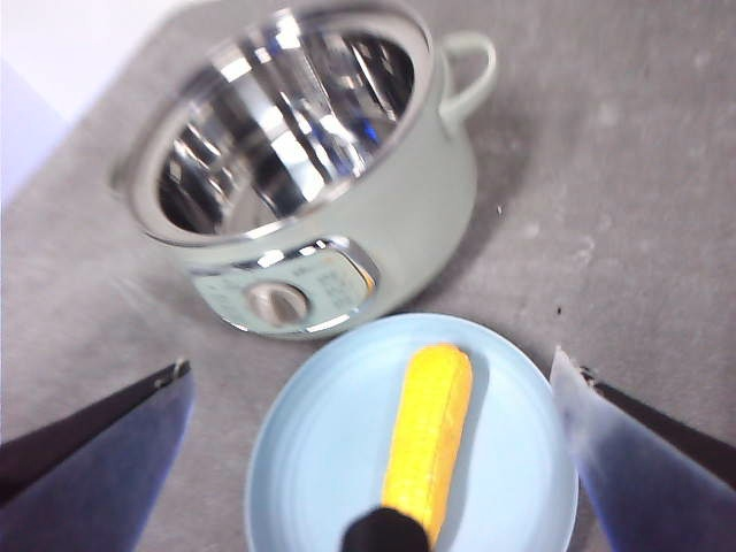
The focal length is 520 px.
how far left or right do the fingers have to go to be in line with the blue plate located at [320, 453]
3.7 cm to the left
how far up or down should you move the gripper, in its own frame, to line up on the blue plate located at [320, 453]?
16.2 cm down
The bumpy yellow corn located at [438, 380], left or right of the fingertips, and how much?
3.7 cm to the right
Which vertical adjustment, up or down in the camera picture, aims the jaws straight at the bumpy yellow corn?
Down
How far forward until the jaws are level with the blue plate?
Approximately 16.2 cm
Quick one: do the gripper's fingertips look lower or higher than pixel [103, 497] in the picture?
Higher
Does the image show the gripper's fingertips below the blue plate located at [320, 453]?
No
